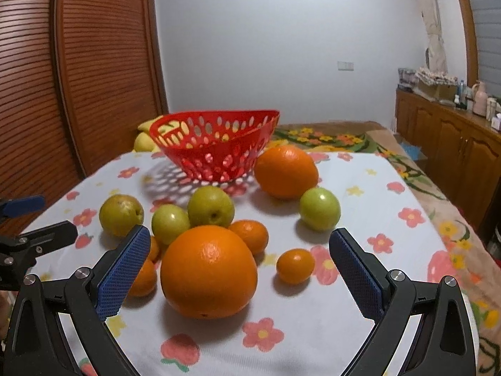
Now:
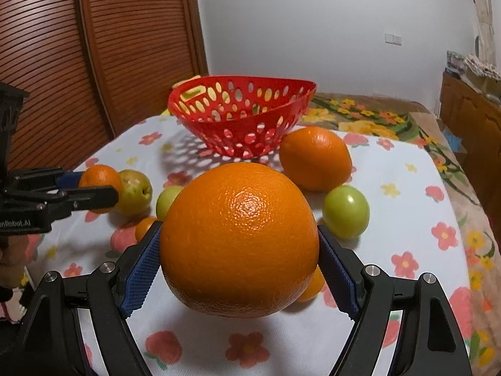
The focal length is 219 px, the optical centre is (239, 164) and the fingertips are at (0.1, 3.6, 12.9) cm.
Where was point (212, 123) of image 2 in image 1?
[191, 150]
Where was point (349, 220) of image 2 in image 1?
[324, 213]
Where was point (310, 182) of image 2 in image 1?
[284, 191]
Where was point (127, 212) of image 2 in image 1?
[122, 232]
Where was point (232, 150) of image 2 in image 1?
[210, 175]
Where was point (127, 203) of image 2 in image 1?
[122, 223]
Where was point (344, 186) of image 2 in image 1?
[314, 188]
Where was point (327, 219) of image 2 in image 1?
[304, 216]
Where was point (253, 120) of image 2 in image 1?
[228, 145]
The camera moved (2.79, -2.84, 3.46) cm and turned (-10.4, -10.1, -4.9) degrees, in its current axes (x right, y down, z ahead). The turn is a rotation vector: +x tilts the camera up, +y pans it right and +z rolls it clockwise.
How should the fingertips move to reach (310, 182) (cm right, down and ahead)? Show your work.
Same point in image 1: (284, 191)
Lens distortion: small
Without the rotation = (284, 191) rotated by (10.4, 10.1, 4.9) degrees = (325, 157)
Shift in y = 157 − 182 = -25 px
Pixels from centre = 157 − 164 = -7 px
Depth = (focal length × move down − pixels from centre × move ahead) ÷ shift = (219 × (-2.84) − (-7) × 3.46) ÷ (-25) = (-621.96 − (-24.22)) ÷ (-25) = -597.74 ÷ (-25) = 23.9 cm
Right of the camera ≈ 8.1 cm
Down from the camera ≈ 2.1 cm
Offset = (right, down, depth) − fingertips = (8.1, 2.1, 23.9) − (0.1, 3.6, 12.9) = (8.0, -1.5, 11.0) cm
Between the fingers? no
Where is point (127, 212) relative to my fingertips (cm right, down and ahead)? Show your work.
Same point in image 1: (122, 232)
Lens distortion: too large to triangulate
Depth ≈ 23.4 cm
Right of the camera ≈ -13.5 cm
Down from the camera ≈ 5.8 cm
Offset = (right, down, depth) − fingertips = (-13.5, 5.8, 23.4) − (0.1, 3.6, 12.9) = (-13.6, 2.2, 10.5) cm
Between the fingers? no
